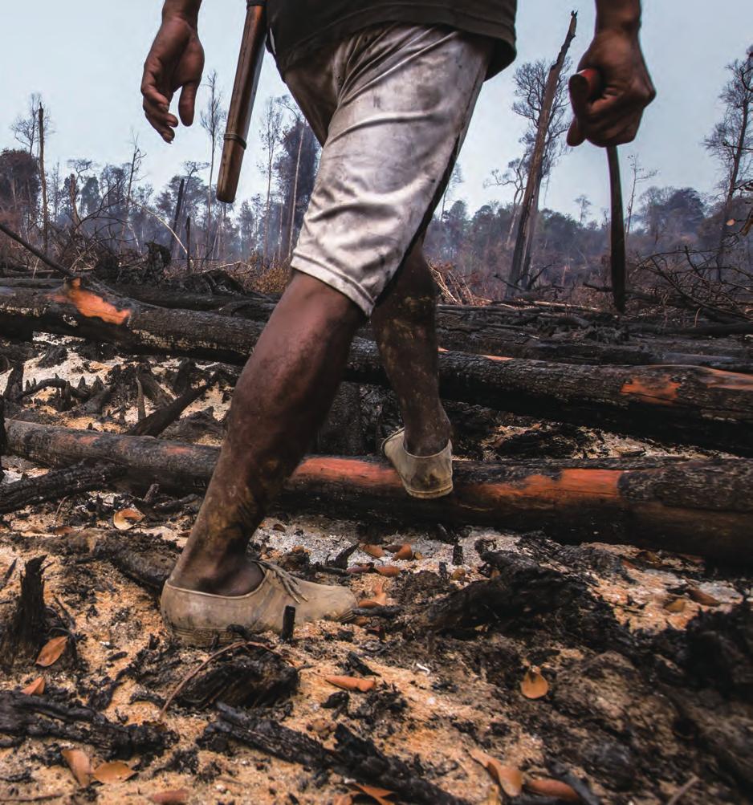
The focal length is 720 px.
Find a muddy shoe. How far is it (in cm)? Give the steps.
Pixel: (251, 607)
Endpoints: (163, 618), (352, 595)
Size in pixels = √((352 − 163)² + (618 − 595)²) = 190 px
Physical size ≈ 25.0 cm
Depth = focal length × physical size ÷ size in pixels = 720 × 25.0 ÷ 190 = 94.7 cm
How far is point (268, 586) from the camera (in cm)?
96.8
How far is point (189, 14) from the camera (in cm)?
115.4
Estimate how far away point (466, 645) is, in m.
0.94
